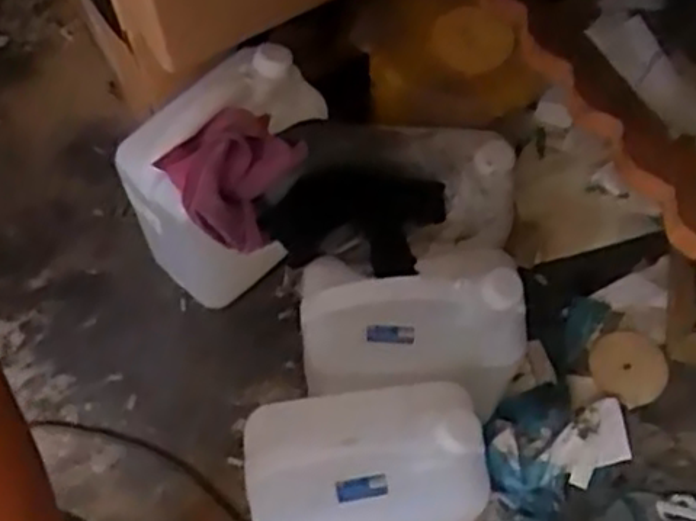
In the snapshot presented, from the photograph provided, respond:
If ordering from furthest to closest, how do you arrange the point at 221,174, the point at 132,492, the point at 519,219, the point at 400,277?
the point at 519,219 → the point at 132,492 → the point at 221,174 → the point at 400,277

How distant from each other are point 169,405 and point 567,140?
76.9 centimetres

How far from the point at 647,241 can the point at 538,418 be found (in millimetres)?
334

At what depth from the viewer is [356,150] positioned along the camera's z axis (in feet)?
3.636

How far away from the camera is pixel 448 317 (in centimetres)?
101.3

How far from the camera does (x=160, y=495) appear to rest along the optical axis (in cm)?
128.0

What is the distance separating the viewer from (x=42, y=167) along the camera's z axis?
139.8 cm

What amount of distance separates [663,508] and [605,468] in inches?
3.51

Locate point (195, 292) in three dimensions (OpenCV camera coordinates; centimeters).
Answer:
(-20.1, 4.2, 123.5)

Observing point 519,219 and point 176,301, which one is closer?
point 176,301

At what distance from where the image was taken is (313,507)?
0.956 meters

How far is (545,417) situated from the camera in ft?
4.115

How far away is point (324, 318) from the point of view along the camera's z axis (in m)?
1.043

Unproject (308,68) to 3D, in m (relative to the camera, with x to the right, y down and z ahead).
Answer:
(-0.060, -0.293, 1.428)

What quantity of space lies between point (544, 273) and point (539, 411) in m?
0.238

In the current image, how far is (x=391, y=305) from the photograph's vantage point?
3.353 feet

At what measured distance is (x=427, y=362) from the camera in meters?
1.035

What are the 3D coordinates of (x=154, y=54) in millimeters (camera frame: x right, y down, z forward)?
(-267, -285, 1295)

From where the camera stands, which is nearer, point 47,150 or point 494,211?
point 494,211

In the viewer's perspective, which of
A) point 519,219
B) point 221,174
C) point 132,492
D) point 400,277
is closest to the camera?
point 400,277

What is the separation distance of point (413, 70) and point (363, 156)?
0.210 m

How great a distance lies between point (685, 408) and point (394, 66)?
61.4 centimetres

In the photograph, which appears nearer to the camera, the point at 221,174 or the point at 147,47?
the point at 221,174
